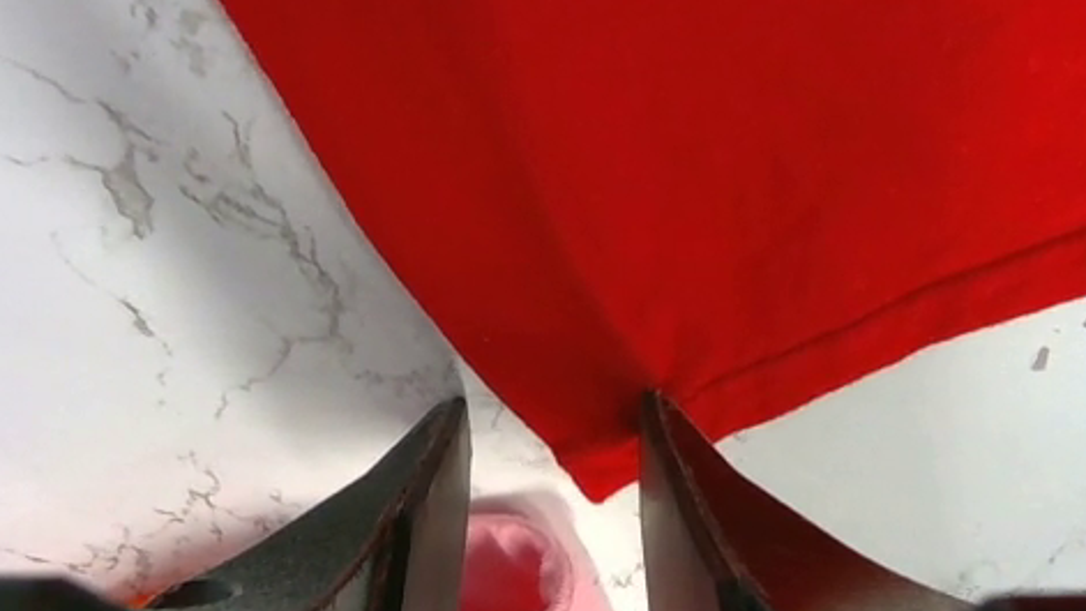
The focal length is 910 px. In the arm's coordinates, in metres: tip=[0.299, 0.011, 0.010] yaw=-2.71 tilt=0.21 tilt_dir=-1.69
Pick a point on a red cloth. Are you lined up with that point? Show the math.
Red cloth: pixel (729, 79)
Where the gripper would land: (551, 416)
Gap right in the image ≈ 0.024 m
Gap up in the image ≈ 0.058 m
Image right, in the arm's axes = (cos(yaw), sin(yaw)) = (cos(-2.71), sin(-2.71)) = (-0.908, -0.418)
Image up, in the arm's axes = (-sin(yaw), cos(yaw)) = (0.418, -0.908)
Move = gap right × image right + gap up × image up = 0.024 × (-0.908, -0.418) + 0.058 × (0.418, -0.908) = (0.002, -0.063) m
Goal = tip + move = (0.299, 0.011) + (0.002, -0.063) = (0.301, -0.052) m
Distance to move = √(0.002² + (-0.063)²) = 0.063 m
Lined up (within 0.02 m)? 0.063 ≥ 0.02, so no
